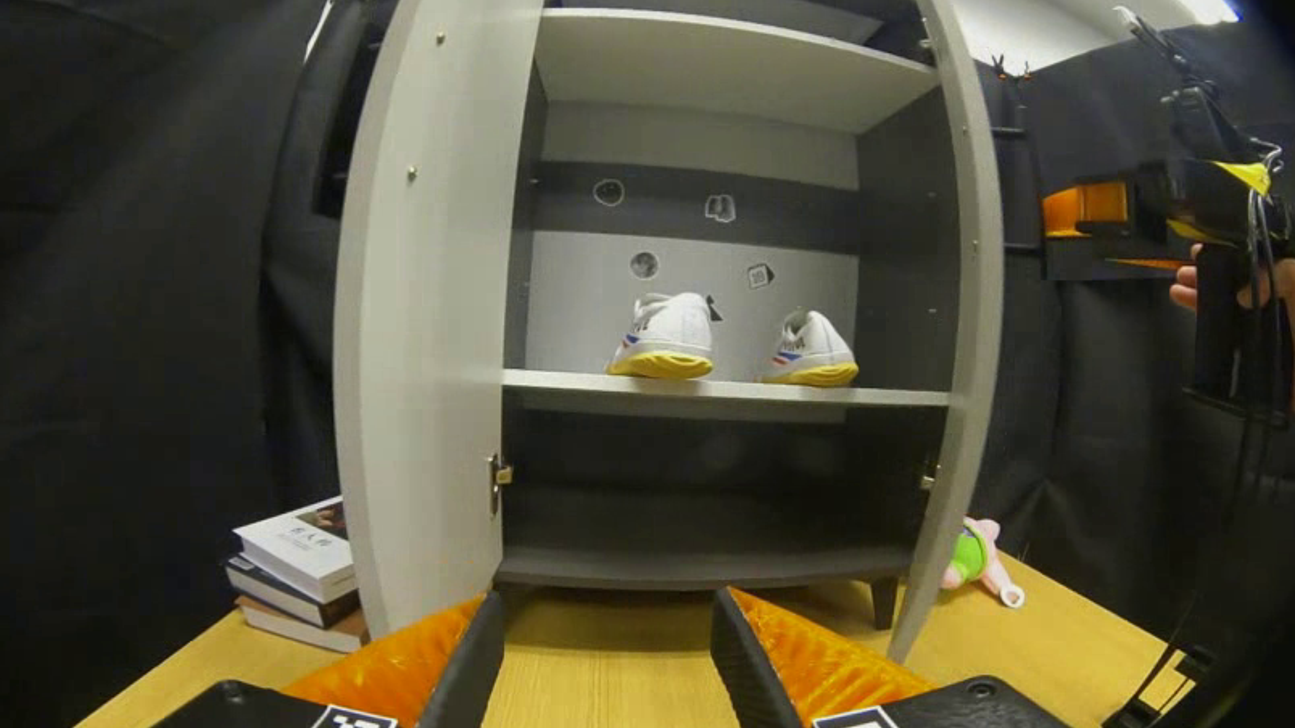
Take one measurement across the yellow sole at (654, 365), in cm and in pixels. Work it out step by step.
Actual size ≈ 8.7 cm
Endpoints: (612, 365), (712, 365)
Apparent size = 712 - 612 = 100 px
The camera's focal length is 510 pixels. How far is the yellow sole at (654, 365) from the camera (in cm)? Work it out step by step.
Depth = focal length × actual size / apparent size = 510 × 8.7 / 100 = 44.4 cm
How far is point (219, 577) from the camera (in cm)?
62.9
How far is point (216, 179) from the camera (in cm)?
60.5
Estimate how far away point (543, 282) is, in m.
0.692
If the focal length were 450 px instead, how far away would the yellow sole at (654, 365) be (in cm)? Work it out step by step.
Depth = focal length × actual size / apparent size = 450 × 8.7 / 100 = 39.1 cm
